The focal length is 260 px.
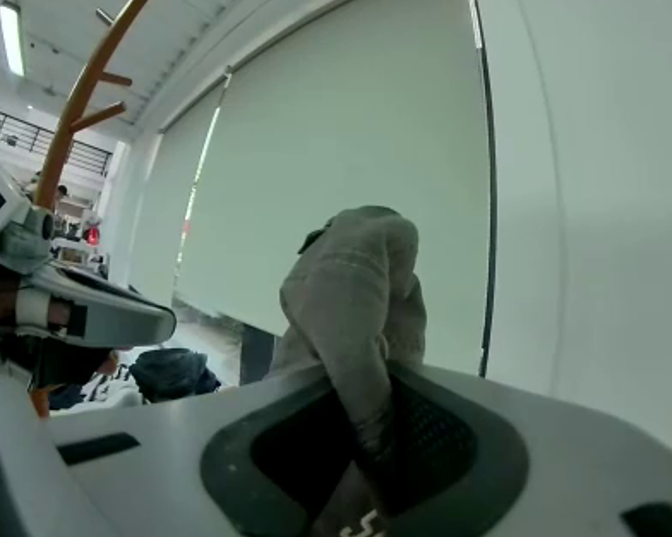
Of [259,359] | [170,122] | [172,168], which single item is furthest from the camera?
[170,122]

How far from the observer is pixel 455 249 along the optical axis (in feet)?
1.89

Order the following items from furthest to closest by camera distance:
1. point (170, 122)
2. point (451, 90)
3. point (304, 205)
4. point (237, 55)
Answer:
point (170, 122), point (237, 55), point (304, 205), point (451, 90)

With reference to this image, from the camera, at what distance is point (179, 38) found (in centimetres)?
158.9

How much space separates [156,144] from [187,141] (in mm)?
1387

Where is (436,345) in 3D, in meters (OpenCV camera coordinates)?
(0.235, 0.189, 0.584)

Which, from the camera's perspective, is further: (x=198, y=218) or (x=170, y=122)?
(x=170, y=122)

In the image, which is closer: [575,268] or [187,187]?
[575,268]

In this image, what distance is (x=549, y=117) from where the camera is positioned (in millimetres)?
284

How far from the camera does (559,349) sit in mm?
269

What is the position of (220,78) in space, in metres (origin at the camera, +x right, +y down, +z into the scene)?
(-0.978, -1.486, 1.694)

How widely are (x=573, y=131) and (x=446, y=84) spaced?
1.611 ft

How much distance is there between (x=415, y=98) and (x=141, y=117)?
13.278ft

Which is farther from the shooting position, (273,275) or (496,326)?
(273,275)

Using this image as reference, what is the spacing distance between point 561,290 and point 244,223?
115.3 centimetres

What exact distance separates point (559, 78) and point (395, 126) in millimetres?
500

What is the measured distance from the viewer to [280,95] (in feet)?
3.71

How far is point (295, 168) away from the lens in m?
0.97

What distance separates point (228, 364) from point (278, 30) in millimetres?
2079

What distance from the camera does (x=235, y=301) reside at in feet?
3.67

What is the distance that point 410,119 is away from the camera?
2.223ft

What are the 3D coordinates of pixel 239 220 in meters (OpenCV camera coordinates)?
(-0.455, -0.217, 1.174)

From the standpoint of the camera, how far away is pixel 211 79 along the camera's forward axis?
1.75 m
